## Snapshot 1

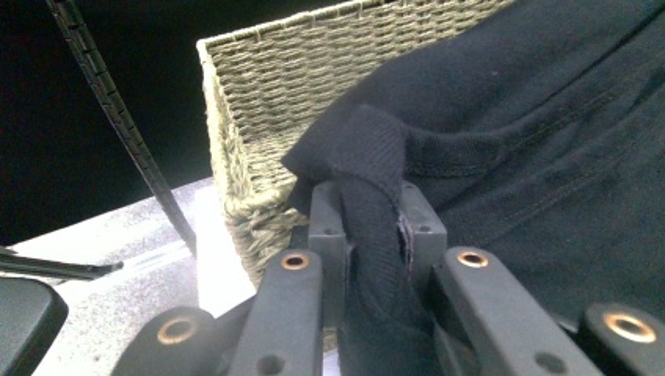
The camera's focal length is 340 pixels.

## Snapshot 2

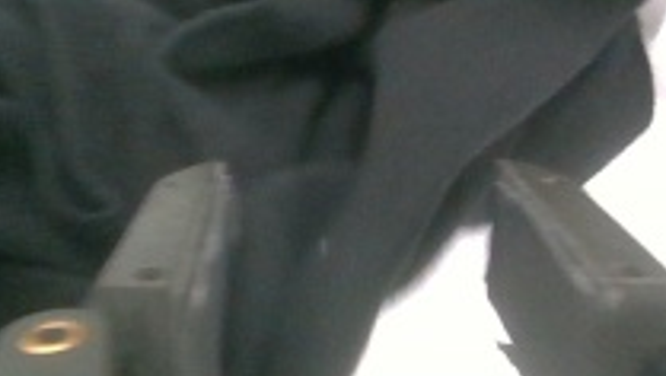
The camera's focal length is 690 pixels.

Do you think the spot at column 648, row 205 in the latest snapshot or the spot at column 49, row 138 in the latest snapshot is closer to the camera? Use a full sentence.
It's the spot at column 49, row 138 in the latest snapshot.
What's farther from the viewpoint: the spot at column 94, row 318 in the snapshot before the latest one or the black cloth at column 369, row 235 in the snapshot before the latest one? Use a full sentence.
The spot at column 94, row 318 in the snapshot before the latest one sits farther back.
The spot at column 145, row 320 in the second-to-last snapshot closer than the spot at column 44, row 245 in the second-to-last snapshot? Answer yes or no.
Yes
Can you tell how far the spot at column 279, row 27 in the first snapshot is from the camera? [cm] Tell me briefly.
32.9cm.
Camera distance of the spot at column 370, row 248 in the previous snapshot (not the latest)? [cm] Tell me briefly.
About 7.9cm from the camera.
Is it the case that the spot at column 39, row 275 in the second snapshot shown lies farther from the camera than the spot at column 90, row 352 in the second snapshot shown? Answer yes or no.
Yes
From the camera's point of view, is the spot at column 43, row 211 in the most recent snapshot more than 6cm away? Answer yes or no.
Yes
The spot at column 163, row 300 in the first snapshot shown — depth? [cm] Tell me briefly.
Estimated at 111.6cm.
